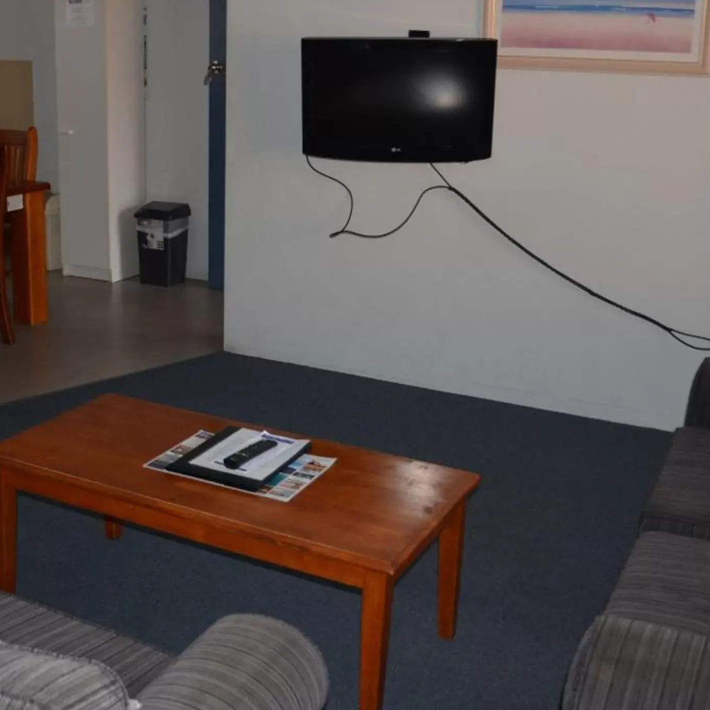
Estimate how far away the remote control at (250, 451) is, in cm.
282.6
